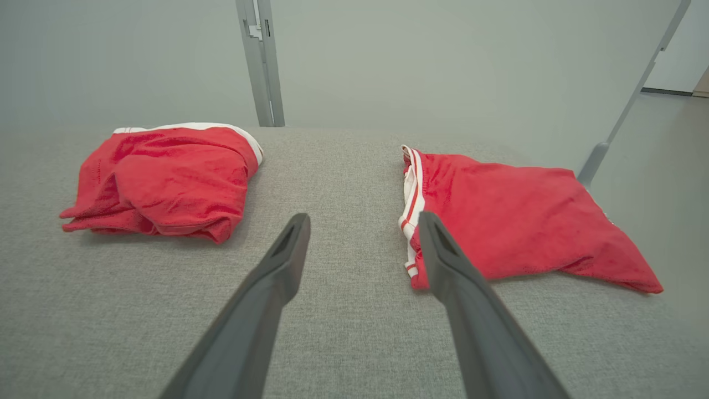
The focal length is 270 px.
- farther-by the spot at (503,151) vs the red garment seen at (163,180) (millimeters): 188
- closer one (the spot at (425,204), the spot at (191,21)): spot at (425,204)
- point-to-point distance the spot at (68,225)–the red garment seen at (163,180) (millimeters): 83
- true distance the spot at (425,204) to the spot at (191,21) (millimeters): 600
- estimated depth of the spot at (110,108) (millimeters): 638
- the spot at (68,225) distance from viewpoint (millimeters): 206
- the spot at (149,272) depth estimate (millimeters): 202
